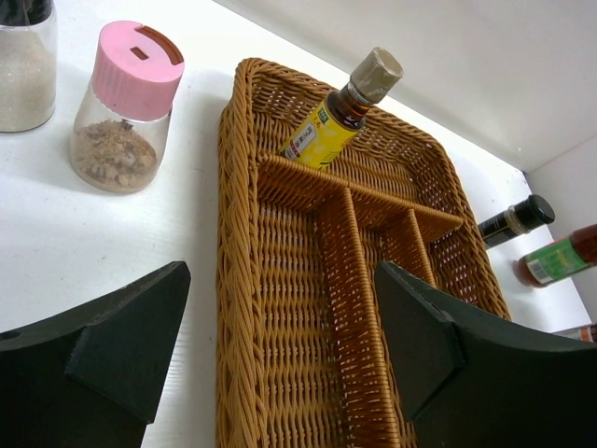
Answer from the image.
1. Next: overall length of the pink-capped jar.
Measured end to end, the pink-capped jar is approximately 0.113 metres.
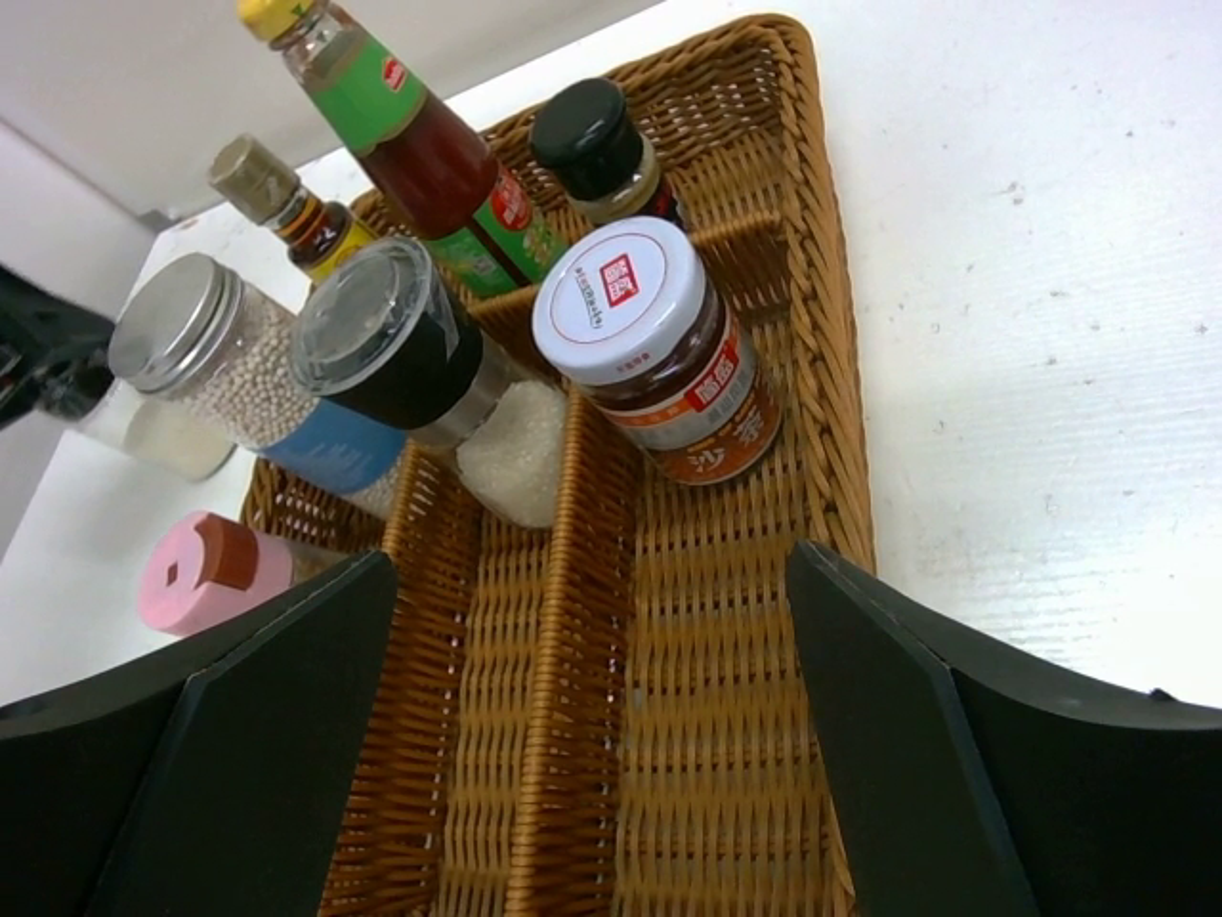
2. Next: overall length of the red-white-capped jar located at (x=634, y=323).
Measured end to end, the red-white-capped jar located at (x=634, y=323) is approximately 0.105 metres.
